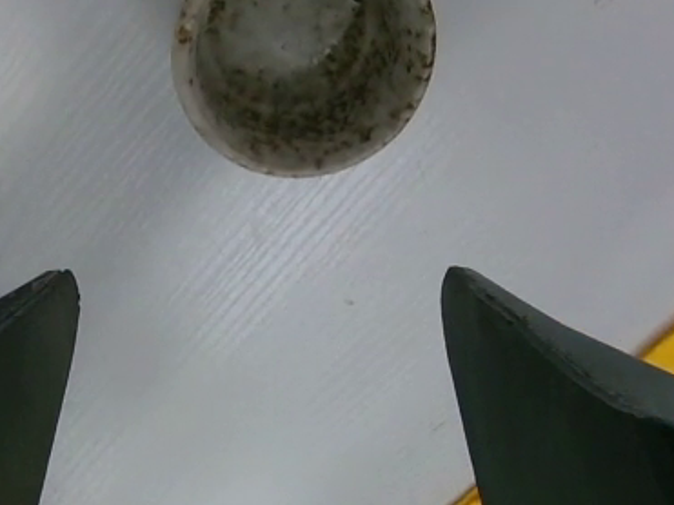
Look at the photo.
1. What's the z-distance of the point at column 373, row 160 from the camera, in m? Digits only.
0.254
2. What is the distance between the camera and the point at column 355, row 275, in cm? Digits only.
28.0
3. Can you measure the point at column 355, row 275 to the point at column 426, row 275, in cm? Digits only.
2.9
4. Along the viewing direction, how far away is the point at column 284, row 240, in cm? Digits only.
26.4
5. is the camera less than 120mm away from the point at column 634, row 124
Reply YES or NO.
NO
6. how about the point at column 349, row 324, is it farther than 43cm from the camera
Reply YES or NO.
NO
